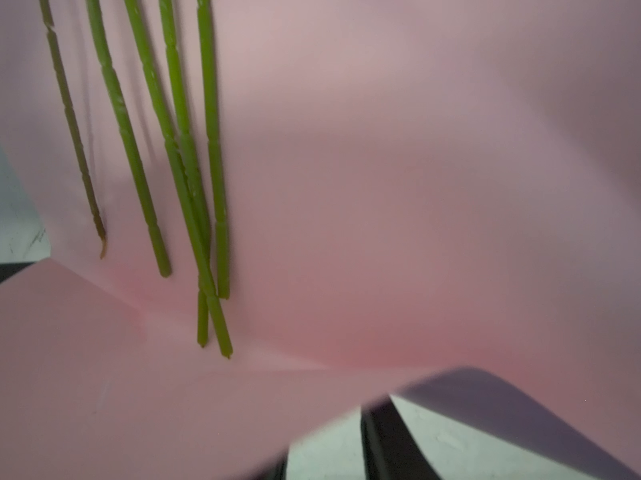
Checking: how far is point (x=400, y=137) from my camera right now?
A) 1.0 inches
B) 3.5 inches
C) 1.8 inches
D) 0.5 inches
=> B
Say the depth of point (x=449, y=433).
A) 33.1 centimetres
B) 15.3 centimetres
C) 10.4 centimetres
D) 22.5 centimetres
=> C
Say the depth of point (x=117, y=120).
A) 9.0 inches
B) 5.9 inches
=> B
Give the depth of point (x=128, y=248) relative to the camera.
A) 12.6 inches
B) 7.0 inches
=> B
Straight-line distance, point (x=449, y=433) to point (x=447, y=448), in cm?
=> 0.6 centimetres
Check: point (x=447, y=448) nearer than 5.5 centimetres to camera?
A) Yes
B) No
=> B
